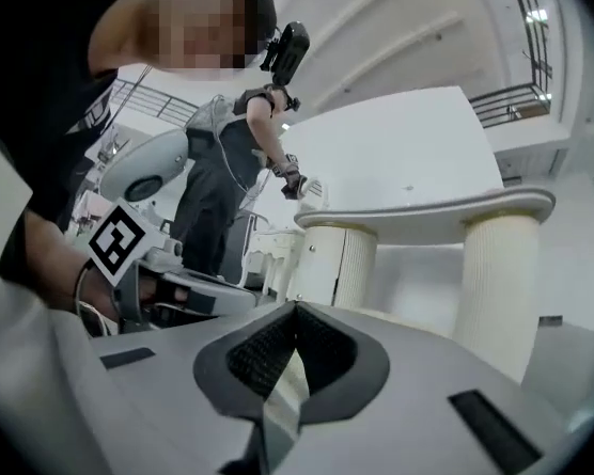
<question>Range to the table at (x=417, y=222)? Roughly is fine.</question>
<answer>~49 centimeters.</answer>
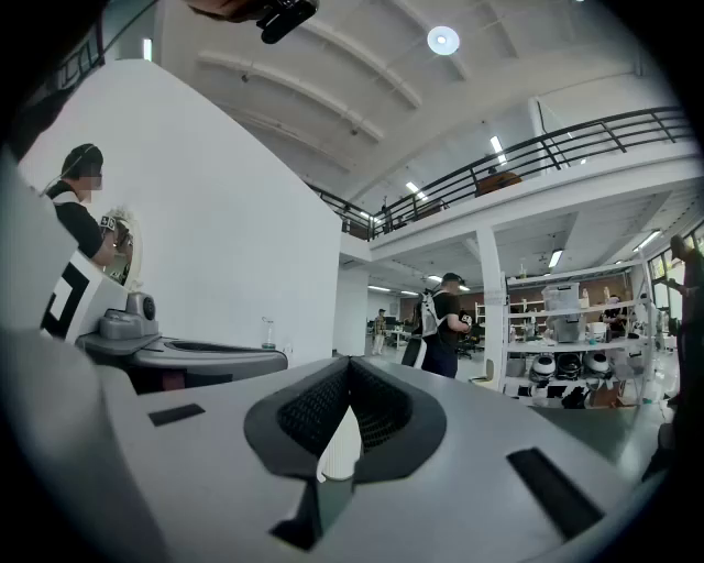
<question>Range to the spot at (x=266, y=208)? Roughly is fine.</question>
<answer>~111 centimeters.</answer>
